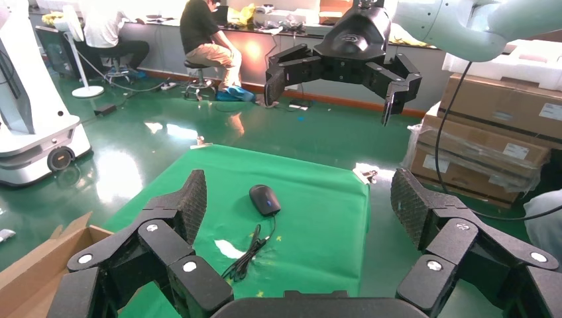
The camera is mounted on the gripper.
At which pixel can you see a mouse, and how far away, in m? Don't guess: give "unknown" if it isn't shown. (265, 198), 0.7 m
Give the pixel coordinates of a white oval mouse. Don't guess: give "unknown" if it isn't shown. unknown
